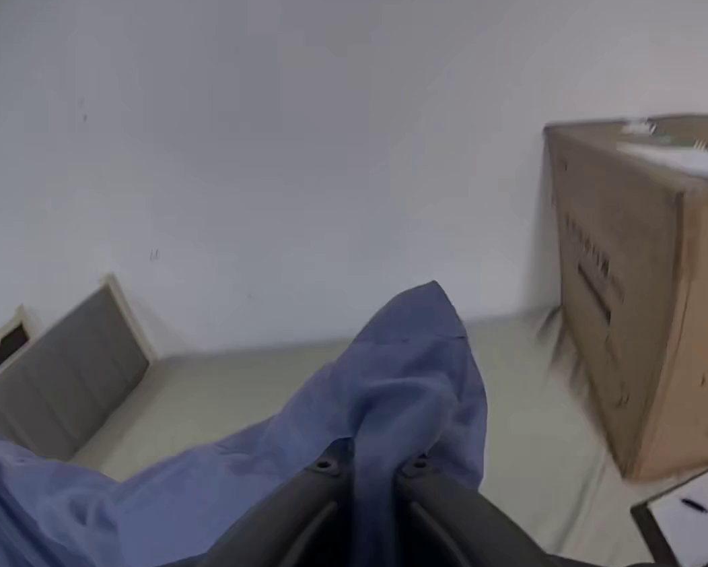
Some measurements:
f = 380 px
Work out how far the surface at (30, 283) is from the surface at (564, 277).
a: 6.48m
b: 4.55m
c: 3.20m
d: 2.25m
d: 2.25m
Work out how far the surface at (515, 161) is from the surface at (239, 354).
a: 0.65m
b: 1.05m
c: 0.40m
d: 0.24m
b: 1.05m
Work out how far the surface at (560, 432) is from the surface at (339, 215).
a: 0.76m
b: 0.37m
a: 0.76m
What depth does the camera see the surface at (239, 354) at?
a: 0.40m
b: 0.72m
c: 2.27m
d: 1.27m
d: 1.27m
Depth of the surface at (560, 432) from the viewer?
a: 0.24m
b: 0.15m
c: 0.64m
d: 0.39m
c: 0.64m
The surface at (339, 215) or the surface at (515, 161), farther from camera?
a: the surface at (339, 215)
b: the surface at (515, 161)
a: the surface at (339, 215)
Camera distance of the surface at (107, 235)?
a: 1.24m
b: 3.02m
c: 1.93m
a: 1.24m
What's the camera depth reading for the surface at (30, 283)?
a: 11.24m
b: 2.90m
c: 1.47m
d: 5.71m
c: 1.47m
